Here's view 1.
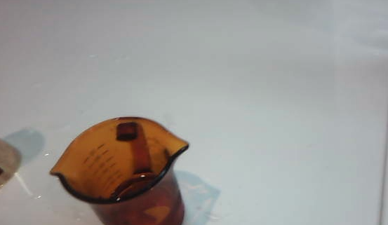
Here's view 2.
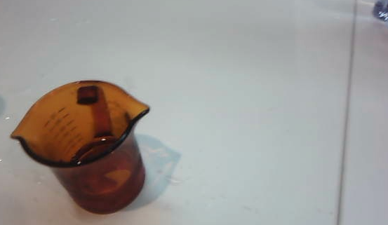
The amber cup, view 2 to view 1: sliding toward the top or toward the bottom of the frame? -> toward the bottom
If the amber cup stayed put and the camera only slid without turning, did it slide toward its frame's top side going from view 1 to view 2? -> no
